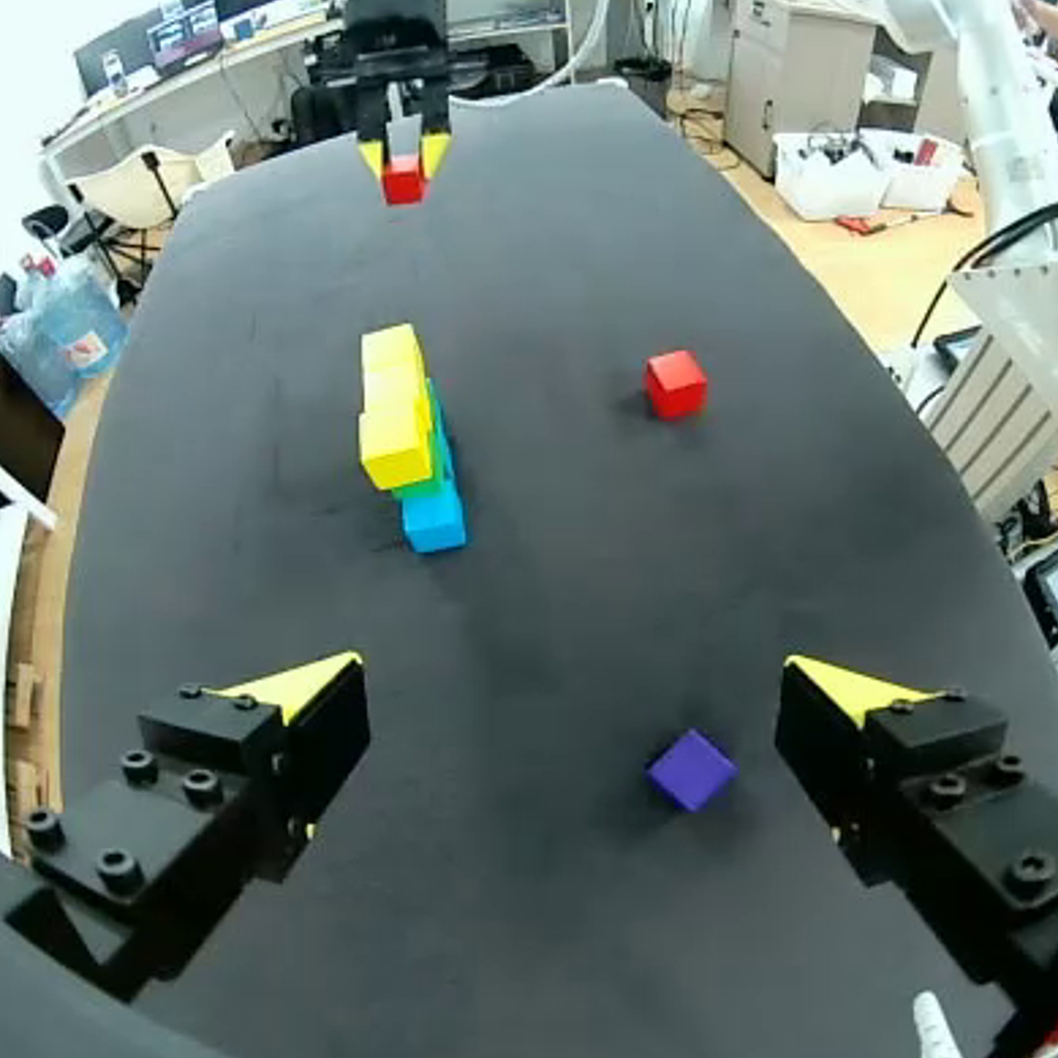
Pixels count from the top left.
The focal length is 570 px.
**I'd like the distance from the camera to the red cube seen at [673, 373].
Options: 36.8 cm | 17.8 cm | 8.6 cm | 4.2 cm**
36.8 cm

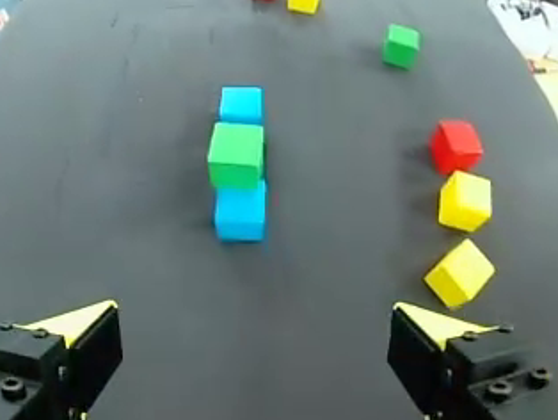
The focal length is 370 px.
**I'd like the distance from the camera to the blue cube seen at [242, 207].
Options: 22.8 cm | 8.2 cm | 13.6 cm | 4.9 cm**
22.8 cm

